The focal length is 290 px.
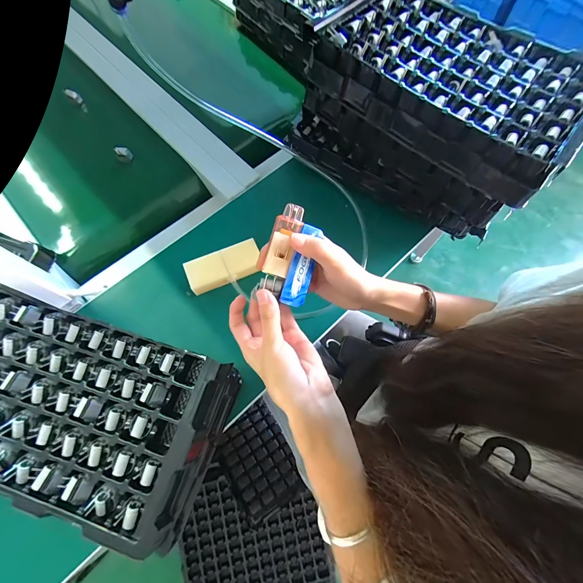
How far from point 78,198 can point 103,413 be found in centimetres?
42.5

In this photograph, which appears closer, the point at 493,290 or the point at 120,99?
the point at 120,99

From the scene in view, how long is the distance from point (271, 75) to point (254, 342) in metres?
0.767

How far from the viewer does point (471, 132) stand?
334mm

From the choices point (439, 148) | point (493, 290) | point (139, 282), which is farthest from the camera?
point (493, 290)

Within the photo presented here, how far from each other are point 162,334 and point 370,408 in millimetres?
346

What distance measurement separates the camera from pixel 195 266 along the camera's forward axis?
1.493 feet

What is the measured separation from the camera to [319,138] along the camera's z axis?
533mm

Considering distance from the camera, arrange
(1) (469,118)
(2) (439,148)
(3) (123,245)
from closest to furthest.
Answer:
1. (1) (469,118)
2. (2) (439,148)
3. (3) (123,245)

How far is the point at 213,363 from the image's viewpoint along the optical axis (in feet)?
1.085

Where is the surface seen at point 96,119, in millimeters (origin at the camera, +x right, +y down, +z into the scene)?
(-407, -357, 622)

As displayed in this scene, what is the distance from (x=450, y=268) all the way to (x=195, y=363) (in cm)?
130.8

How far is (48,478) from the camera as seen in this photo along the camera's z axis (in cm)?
31.0

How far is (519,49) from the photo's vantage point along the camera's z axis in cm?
37.9

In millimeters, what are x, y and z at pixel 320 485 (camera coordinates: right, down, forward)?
(26, 176, 254)

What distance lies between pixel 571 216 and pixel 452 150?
1.569 meters

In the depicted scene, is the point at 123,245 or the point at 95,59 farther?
the point at 95,59

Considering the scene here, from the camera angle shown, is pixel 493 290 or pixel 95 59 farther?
pixel 493 290

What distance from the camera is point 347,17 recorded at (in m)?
0.397

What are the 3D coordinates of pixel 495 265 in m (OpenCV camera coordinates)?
(0.933, -0.115, 1.292)

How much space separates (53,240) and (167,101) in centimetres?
37.3

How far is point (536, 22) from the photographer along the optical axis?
139.1 centimetres

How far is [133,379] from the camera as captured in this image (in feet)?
1.137
